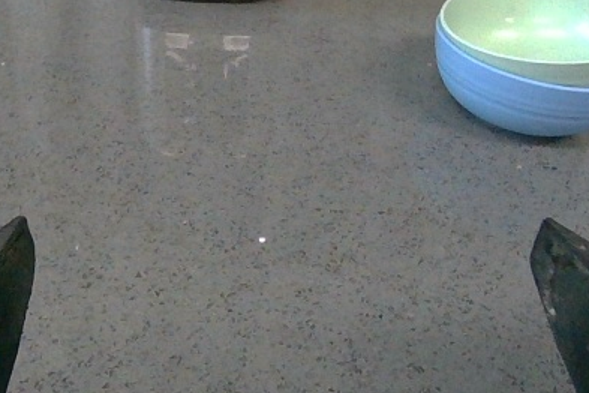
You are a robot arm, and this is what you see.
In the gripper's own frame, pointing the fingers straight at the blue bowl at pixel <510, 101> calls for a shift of 0.171 meters right and 0.109 meters down.
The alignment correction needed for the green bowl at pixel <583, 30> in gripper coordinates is 0.260 meters right and 0.097 meters down.
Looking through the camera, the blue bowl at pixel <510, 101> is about 0.370 meters away.
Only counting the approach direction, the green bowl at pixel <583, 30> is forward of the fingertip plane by 0.332 meters.
